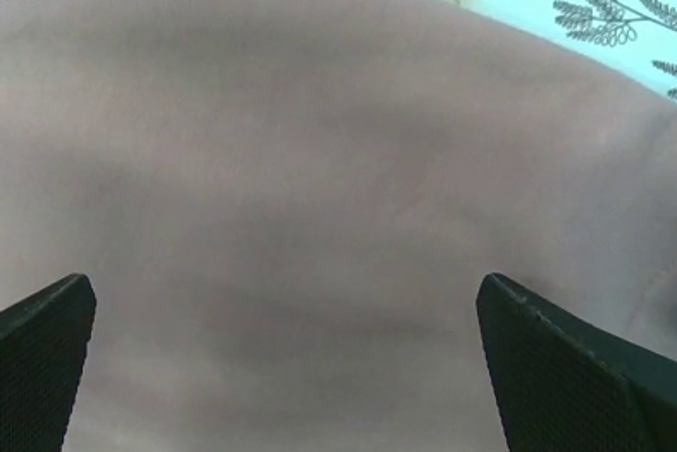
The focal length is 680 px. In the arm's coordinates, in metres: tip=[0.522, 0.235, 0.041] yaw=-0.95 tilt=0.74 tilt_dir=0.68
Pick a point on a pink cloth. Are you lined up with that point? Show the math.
Pink cloth: at (35, 68)
Spot straight below the gripper: (290, 264)
Offset right in the picture ≈ -0.063 m
Offset up in the picture ≈ 0.049 m
Picture right, in the arm's axes = (cos(yaw), sin(yaw)) = (cos(-0.95), sin(-0.95)) = (0.582, -0.813)
Picture up, in the arm's axes = (-sin(yaw), cos(yaw)) = (0.813, 0.582)
Move = offset right · picture right + offset up · picture up = -0.063 · (0.582, -0.813) + 0.049 · (0.813, 0.582) = (0.003, 0.080) m
Goal = tip + move = (0.522, 0.235) + (0.003, 0.080) = (0.525, 0.315) m
Length of the move = √(0.003² + 0.080²) = 0.080 m
Lined up (within 0.02 m)? 0.080 ≥ 0.02, so no
